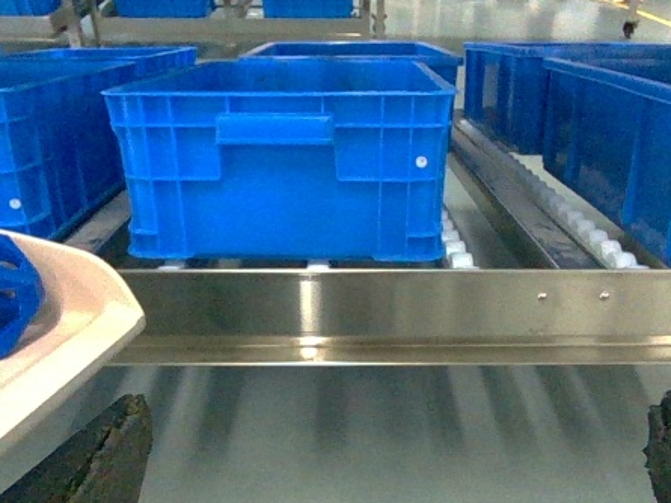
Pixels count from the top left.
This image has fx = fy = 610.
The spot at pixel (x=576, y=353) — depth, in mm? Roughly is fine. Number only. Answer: 574
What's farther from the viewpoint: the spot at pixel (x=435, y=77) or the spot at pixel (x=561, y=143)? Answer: spot at pixel (x=561, y=143)
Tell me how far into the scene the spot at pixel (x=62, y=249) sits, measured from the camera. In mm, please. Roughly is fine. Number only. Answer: 292
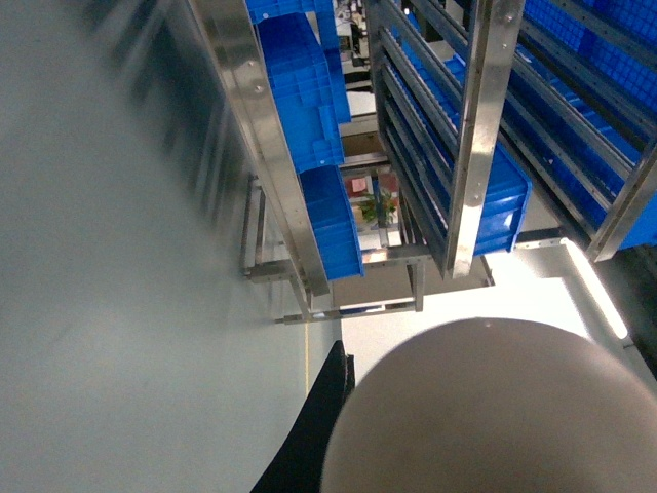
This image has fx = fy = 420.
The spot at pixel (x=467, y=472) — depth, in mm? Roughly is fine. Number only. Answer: 70
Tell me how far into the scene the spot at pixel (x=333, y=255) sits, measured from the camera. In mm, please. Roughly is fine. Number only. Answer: 1506
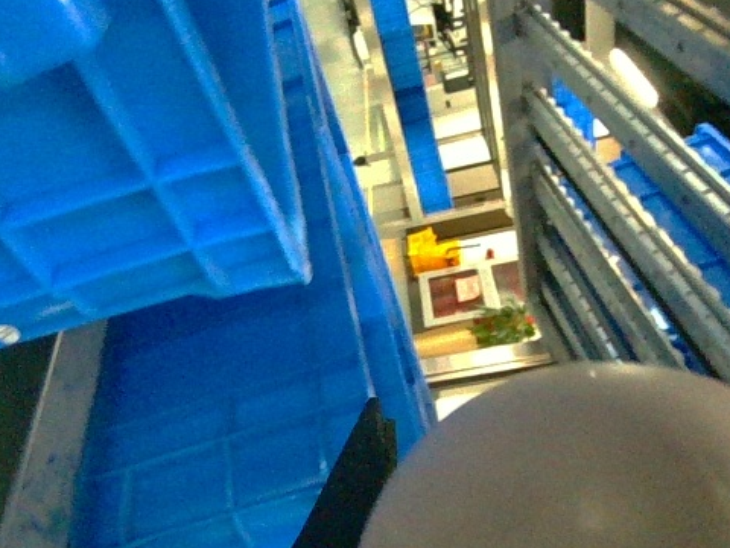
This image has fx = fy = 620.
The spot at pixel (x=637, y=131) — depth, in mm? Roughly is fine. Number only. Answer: 679
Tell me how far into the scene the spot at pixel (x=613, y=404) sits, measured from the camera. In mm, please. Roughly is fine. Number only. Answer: 75
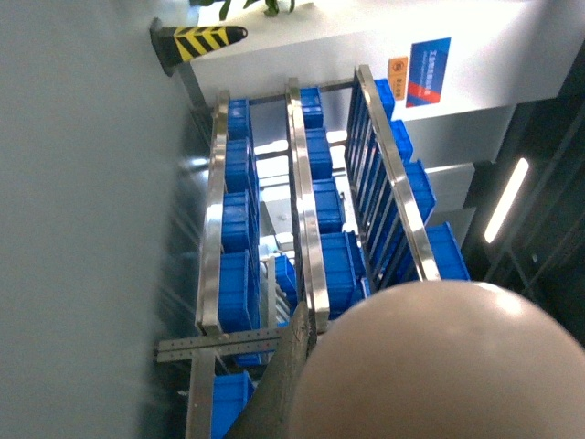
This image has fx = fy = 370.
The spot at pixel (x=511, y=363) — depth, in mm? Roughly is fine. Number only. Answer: 73
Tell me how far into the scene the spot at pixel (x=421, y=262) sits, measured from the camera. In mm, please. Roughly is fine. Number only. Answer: 1714
